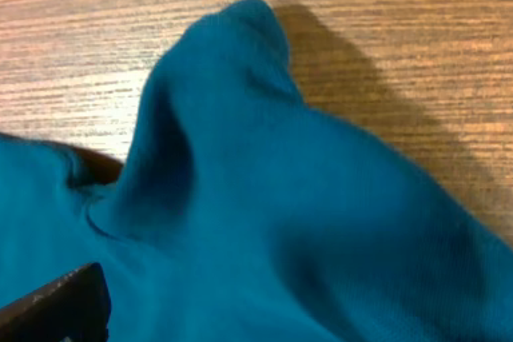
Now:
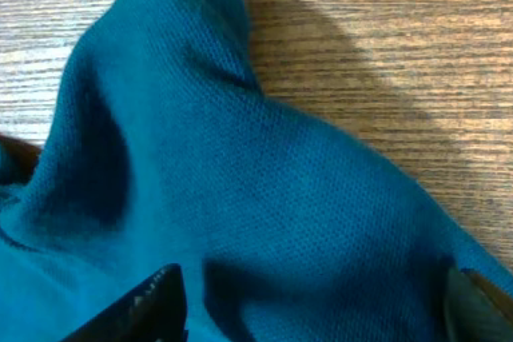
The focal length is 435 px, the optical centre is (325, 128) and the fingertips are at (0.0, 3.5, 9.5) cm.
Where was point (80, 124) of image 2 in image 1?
[157, 134]
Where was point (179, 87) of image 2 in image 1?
[241, 102]
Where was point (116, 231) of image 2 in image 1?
[181, 223]
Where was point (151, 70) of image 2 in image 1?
[218, 90]
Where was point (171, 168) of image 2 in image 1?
[233, 169]
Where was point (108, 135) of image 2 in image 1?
[179, 143]
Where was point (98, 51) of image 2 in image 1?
[171, 75]
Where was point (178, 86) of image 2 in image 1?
[240, 101]
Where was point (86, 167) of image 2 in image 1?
[161, 169]
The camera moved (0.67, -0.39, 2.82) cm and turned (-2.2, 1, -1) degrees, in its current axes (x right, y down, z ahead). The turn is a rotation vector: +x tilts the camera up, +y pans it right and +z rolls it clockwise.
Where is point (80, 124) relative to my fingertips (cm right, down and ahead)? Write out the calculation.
In image 1: (157, 134)
Lens distortion: small
Corrected for the turn = (157, 134) rotated by (2.2, -1, 1) degrees = (148, 114)
Parallax in x = 148 - 80 = 68 px
Pixels from centre = 148 - 325 = -177 px
Depth = (focal length * move right - pixels from centre * move ahead) / parallax = (435 * 0.67 - (-177) * 2.82) / 68 = (291.45 - (-499.14)) / 68 = 790.59 / 68 = 11.6 cm
Right of the camera = (x - centre x) * depth / focal length = (80 - 325) * 11.6 / 435 = -6.5 cm
Down from the camera = (y - centre y) * depth / focal length = (124 - 128) * 11.6 / 435 = -0.1 cm
Offset = (right, down, depth) - fingertips = (-6.5, -0.1, 11.6) - (0.0, 3.5, 9.5) = (-6.5, -3.6, 2.1) cm
If I closed now, would that point be between the fingertips? no
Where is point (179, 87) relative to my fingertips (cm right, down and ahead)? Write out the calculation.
In image 1: (241, 102)
Lens distortion: small
Corrected for the turn = (241, 102) rotated by (2.2, -1, 1) degrees = (233, 84)
Parallax in x = 233 - 179 = 54 px
Pixels from centre = 233 - 325 = -92 px
Depth = (focal length * move right - pixels from centre * move ahead) / parallax = (435 * 0.67 - (-92) * 2.82) / 54 = (291.45 - (-259.44)) / 54 = 550.89 / 54 = 10.2 cm
Right of the camera = (x - centre x) * depth / focal length = (179 - 325) * 10.2 / 435 = -3.4 cm
Down from the camera = (y - centre y) * depth / focal length = (87 - 128) * 10.2 / 435 = -1.0 cm
Offset = (right, down, depth) - fingertips = (-3.4, -1.0, 10.2) - (0.0, 3.5, 9.5) = (-3.4, -4.5, 0.7) cm
If I closed now, would that point be between the fingertips? no
